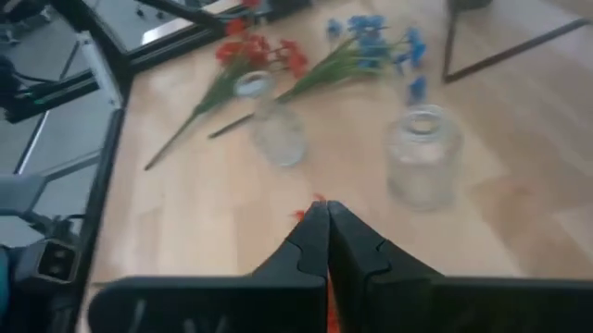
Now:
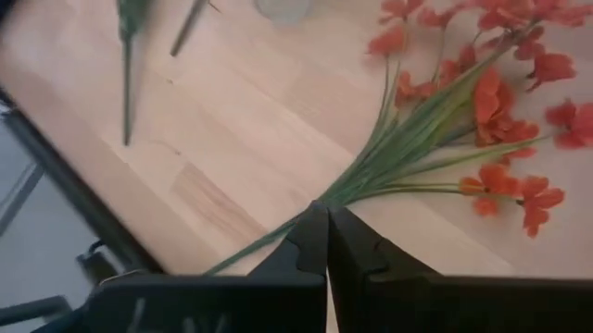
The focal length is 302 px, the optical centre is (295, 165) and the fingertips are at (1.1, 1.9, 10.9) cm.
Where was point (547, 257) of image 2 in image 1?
out of view
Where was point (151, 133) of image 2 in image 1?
[160, 174]
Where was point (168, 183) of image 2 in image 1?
[142, 210]
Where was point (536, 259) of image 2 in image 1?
out of view
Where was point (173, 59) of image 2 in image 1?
[208, 140]
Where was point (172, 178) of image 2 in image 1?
[147, 209]
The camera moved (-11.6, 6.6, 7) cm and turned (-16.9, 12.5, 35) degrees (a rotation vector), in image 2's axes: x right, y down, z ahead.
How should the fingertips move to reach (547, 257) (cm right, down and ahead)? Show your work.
Same point in image 1: out of view, so can't triangulate
Estimated depth ≈ 19.3 cm
Right of the camera ≈ 16.3 cm
Down from the camera ≈ 6.0 cm
From the fingertips = (right, down, depth) - fingertips = (16.3, 6.0, 19.3) - (1.1, 1.9, 10.9) = (15.2, 4.1, 8.4) cm
Is that point where the fingertips would close? no
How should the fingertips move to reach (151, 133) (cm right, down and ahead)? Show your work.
Same point in image 1: (160, 174)
Lens distortion: small
Without the rotation = (160, 174) rotated by (16.9, -12.5, -35) degrees = (83, 192)
Shift in x = 83 - 151 = -68 px
Pixels from centre = 83 - 295 = -212 px
Depth = (focal length * move right - pixels from centre * move ahead) / shift = (302 * (-11.6) - (-212) * 7) / (-68) = (-3503.2 - (-1484)) / (-68) = -2019.2 / (-68) = 29.7 cm
Right of the camera = (x - centre x) * depth / focal length = (151 - 295) * 29.7 / 302 = -14.2 cm
Down from the camera = (y - centre y) * depth / focal length = (133 - 165) * 29.7 / 302 = -3.1 cm
From the fingertips = (right, down, depth) - fingertips = (-14.2, -3.1, 29.7) - (1.1, 1.9, 10.9) = (-15.3, -5.0, 18.8) cm
Is that point where the fingertips would close? no
